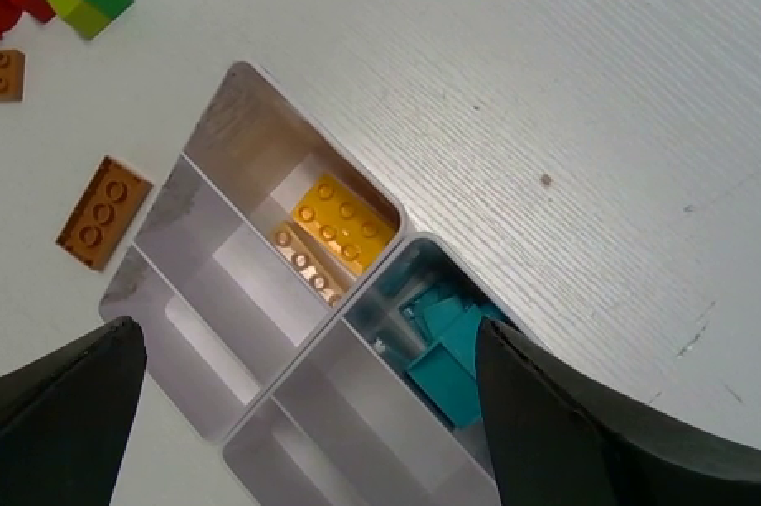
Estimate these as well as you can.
What's the forward offset of the green-yellow lego seen at (73, 9) from the fingertips along the tool axis (mm)? A rough figure will do.
279
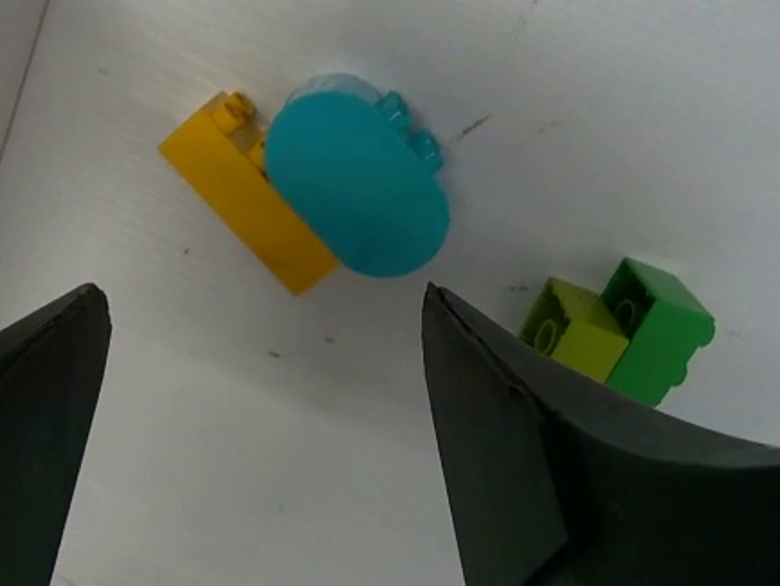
What's the forward offset of the green brick seen at (663, 321) from the fingertips along the tool axis (mm)? A rough figure will do.
30
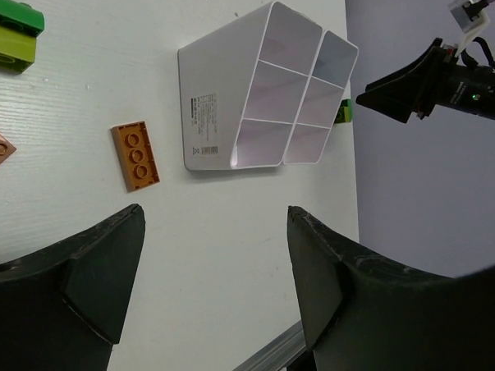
What's the forward offset of the green brick seen at (14, 16) from the fingertips along the tool axis (mm)? A rough figure will do.
134
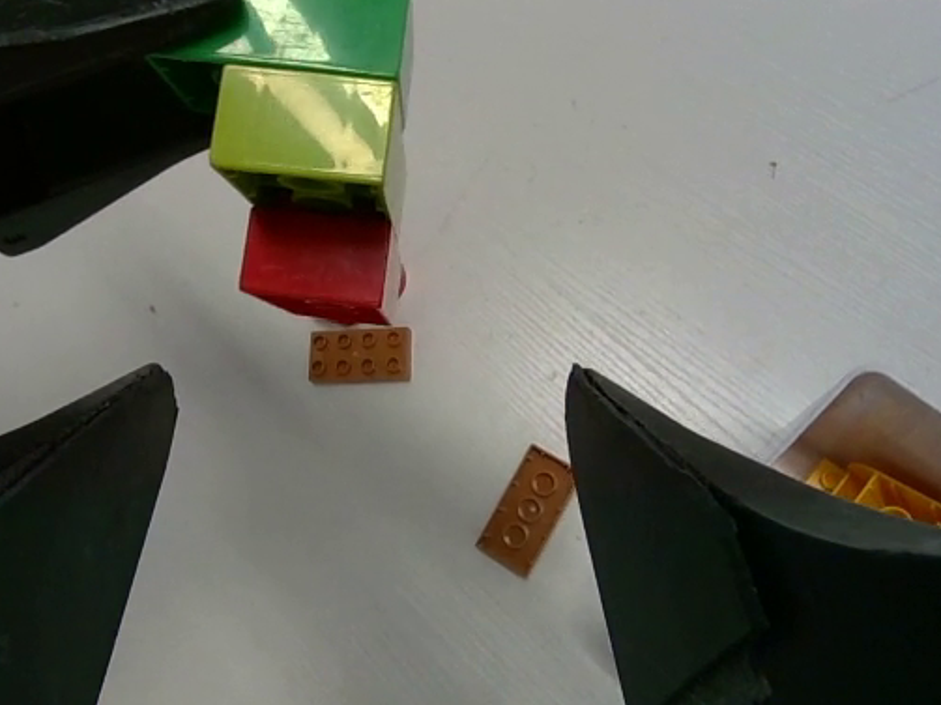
What's the forward offset of the red lego from the fingertips along the tool axis (mm)? A rough figure will do.
25
